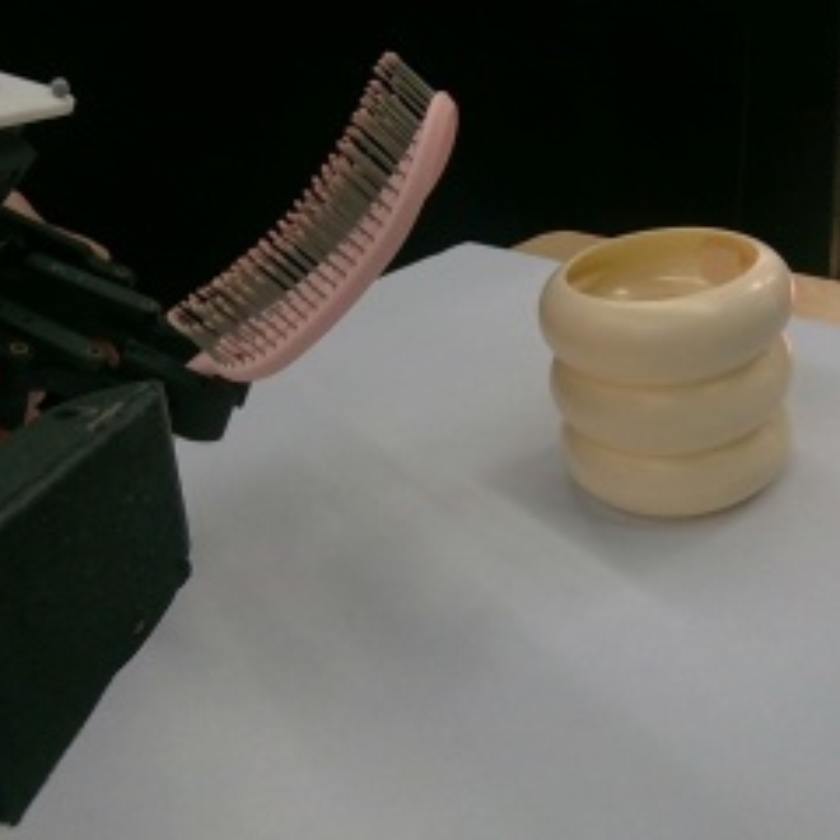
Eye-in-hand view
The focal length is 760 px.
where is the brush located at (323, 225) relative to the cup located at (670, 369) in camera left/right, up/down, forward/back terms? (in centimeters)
left: 12.1, up: 4.4, back: 3.7
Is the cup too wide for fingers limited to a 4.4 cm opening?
Yes
